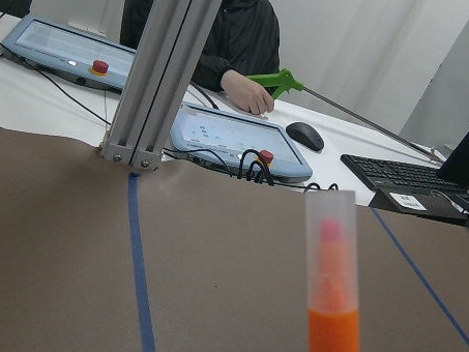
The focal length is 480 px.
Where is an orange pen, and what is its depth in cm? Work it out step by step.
Position in the image: (331, 210)
Endpoints: (308, 297), (357, 296)
Apparent span = √((357 - 308)² + (297 - 296)²) = 49 px
True span ≈ 1.5 cm
Distance = focal length × true span / apparent span = 480 × 1.5 / 49 = 14.7 cm
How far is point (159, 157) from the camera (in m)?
0.588
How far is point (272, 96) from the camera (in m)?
1.313
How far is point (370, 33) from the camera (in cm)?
267.8
